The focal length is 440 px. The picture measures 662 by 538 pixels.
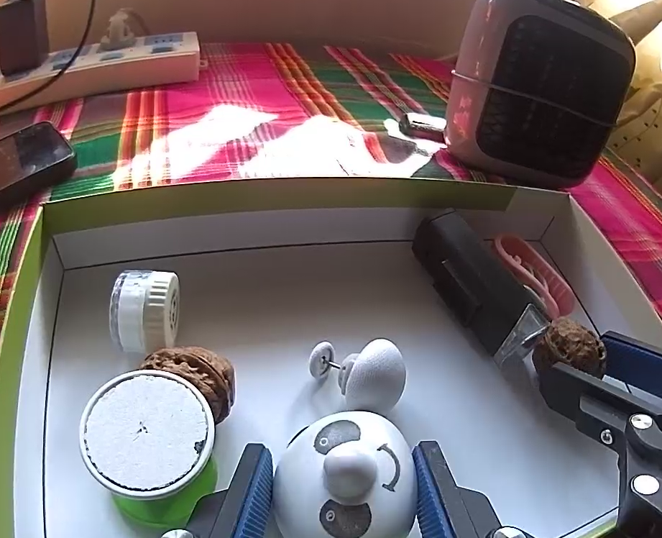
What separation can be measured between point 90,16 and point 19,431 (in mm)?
312

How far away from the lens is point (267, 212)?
0.17m

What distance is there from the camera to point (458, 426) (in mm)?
142

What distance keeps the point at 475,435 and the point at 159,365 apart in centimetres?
10.7

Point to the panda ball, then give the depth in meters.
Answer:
[344,490], 0.095 meters

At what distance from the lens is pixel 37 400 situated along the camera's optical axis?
113 mm

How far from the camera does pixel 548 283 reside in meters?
0.19

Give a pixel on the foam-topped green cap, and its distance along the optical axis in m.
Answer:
(147,439), 0.090 m

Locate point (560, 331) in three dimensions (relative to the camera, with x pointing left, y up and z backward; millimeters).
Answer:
(-88, -21, -153)

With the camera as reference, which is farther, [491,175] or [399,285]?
[491,175]

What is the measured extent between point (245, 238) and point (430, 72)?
361 mm

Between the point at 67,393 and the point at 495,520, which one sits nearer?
the point at 495,520

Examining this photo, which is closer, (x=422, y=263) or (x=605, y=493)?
(x=605, y=493)

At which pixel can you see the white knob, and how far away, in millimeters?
(375,373), 126 millimeters

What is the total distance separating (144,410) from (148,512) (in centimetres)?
3.3

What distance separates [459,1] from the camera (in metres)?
0.46

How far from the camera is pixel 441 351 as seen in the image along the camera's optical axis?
165mm

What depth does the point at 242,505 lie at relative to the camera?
0.08 metres

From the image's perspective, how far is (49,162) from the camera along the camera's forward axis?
0.20 metres

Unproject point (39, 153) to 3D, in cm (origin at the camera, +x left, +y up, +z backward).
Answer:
(16.5, 7.3, -20.9)
